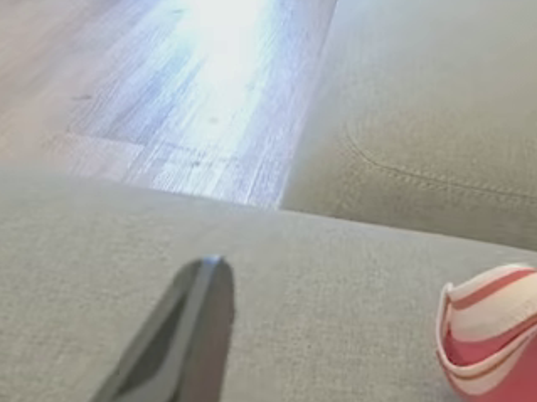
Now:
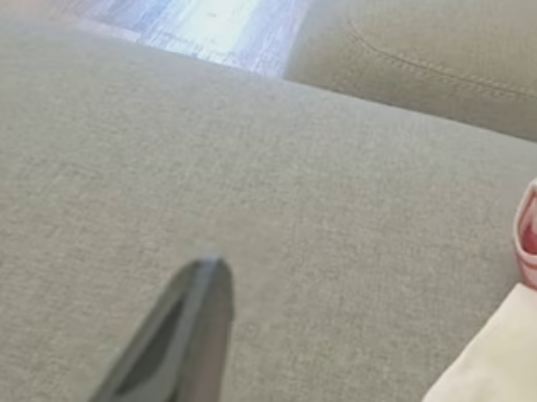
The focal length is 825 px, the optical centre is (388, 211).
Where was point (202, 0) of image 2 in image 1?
[203, 107]
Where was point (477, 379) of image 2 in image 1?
out of view
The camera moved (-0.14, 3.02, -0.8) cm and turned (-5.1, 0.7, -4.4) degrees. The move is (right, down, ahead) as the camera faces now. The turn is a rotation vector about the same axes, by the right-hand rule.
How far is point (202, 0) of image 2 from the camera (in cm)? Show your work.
Match in image 1: (203, 107)
Lens distortion: small
Corrected for the turn = (203, 107) rotated by (5.1, -0.7, 4.4) degrees = (201, 16)
Parallax in y = 16 - 0 = 16 px
Pixels from centre = 16 - 211 = -195 px
Depth = (focal length × move down - pixels from centre × move ahead) / parallax = (825 × 3.02 - (-195) × (-0.8)) / 16 = (2491.5 - 156) / 16 = 2335.5 / 16 = 146.0 cm
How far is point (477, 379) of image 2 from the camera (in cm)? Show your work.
Match in image 1: out of view, so can't triangulate
Depth ≈ 26.1 cm
